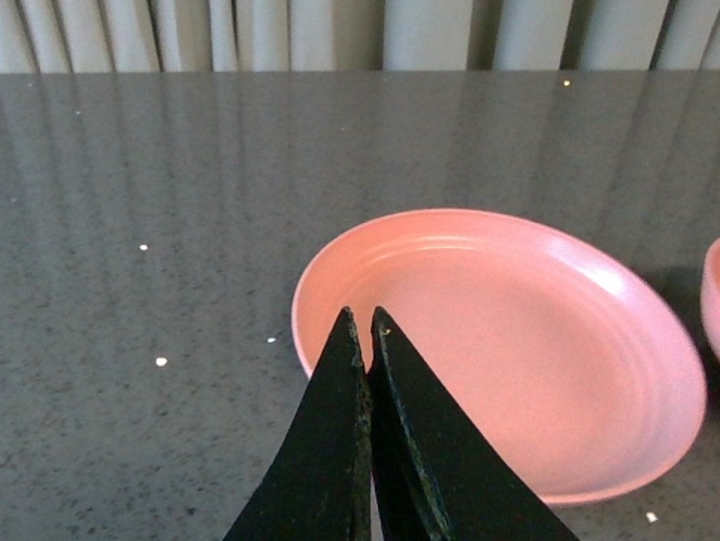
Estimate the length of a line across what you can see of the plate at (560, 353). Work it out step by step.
True span ≈ 19.2 cm
Edge pixels: (329, 244), (691, 441)
Apparent span = √((691 - 329)² + (441 - 244)²) = 412 px
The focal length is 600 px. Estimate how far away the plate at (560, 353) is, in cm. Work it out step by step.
Distance = focal length · true span / apparent span = 600 · 19.2 / 412 = 28.0 cm
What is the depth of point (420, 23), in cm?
65.2
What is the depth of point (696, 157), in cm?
51.3
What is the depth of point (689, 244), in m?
0.403
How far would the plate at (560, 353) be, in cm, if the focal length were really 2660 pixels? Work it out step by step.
Distance = focal length · true span / apparent span = 2660 · 19.2 / 412 = 124.0 cm
